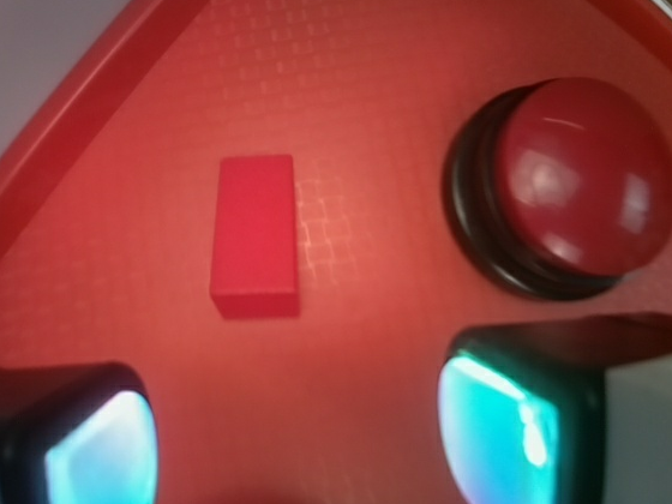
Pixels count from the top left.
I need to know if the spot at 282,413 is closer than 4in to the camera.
no

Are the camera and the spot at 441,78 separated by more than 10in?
no

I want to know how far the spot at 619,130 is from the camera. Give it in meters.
0.136m

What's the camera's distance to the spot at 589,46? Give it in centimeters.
18.1cm

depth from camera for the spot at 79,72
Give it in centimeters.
14.2cm

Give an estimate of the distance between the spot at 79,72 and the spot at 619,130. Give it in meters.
0.201m

